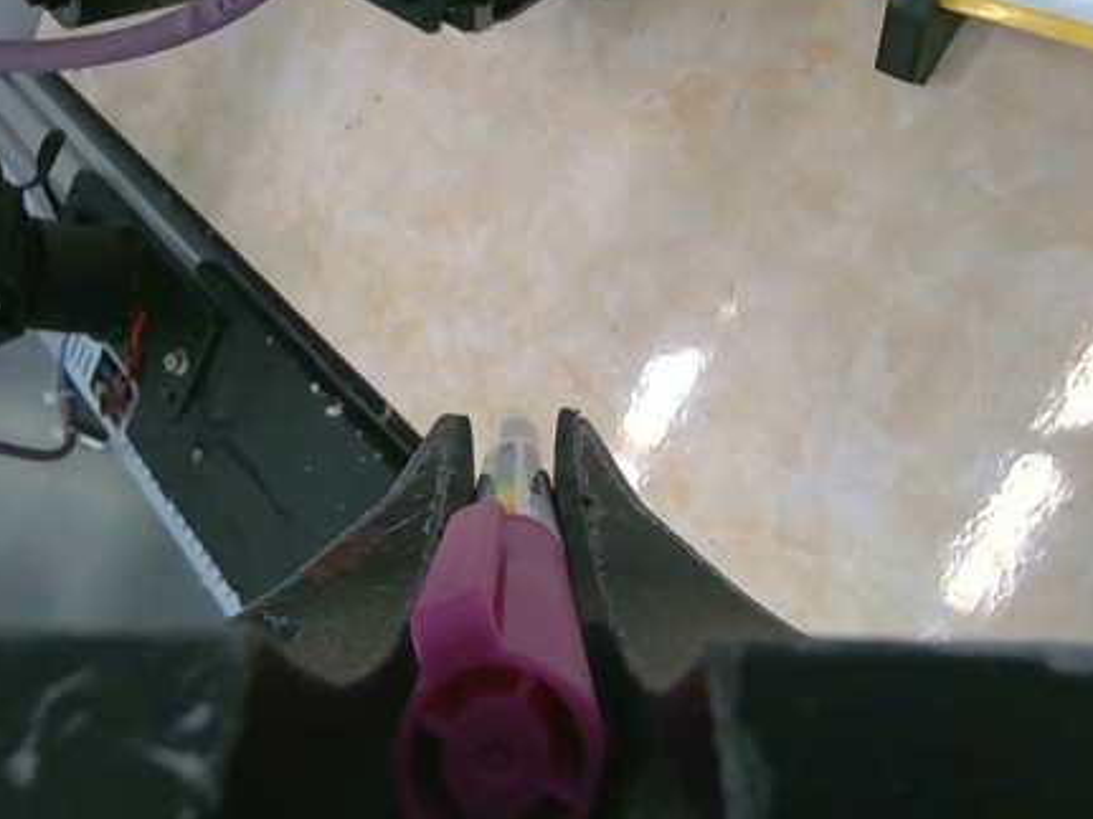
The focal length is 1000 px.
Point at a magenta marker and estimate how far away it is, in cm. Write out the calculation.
Pixel: (500, 741)
Opposite edges: (412, 638), (588, 660)
Size in pixels = √((588 − 412)² + (660 − 638)²) = 177 px
Actual size ≈ 1.2 cm
Depth = focal length × actual size / size in pixels = 1000 × 1.2 / 177 = 6.8 cm
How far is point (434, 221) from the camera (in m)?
0.44
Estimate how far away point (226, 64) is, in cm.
55.5
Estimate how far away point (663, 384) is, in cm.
35.5
